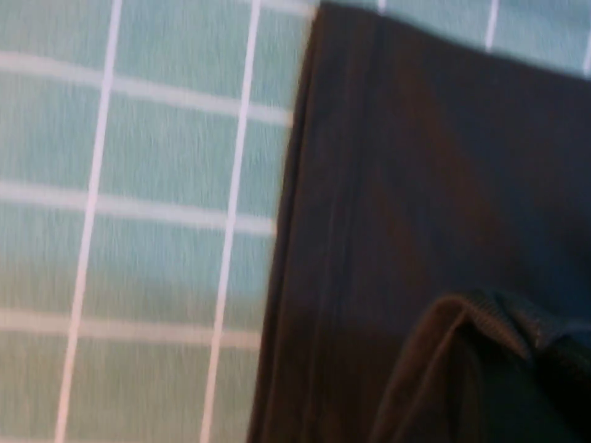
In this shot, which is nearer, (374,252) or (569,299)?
(374,252)

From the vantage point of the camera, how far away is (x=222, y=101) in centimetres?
19.6

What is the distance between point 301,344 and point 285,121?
0.263 feet

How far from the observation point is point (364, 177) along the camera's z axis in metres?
0.205

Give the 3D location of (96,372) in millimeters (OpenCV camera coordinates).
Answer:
(-66, 50, 183)

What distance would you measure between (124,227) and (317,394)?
0.293ft

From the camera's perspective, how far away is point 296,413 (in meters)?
0.197

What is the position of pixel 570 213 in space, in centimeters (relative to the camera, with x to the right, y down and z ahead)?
(11.0, -0.3, 22.6)

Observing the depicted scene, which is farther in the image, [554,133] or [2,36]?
[554,133]

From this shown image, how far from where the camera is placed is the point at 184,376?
0.621 ft

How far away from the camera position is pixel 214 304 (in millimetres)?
193

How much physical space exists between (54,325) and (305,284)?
0.085 meters

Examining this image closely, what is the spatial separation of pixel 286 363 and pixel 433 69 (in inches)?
4.84

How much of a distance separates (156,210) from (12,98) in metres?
0.057

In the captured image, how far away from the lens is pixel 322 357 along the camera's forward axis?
19.9 cm

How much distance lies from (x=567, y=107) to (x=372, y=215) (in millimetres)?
95

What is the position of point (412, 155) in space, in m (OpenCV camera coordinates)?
(0.044, -0.025, 0.209)

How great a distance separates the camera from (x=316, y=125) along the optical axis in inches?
7.90

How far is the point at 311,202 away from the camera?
20.0 cm

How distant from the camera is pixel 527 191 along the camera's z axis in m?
0.221
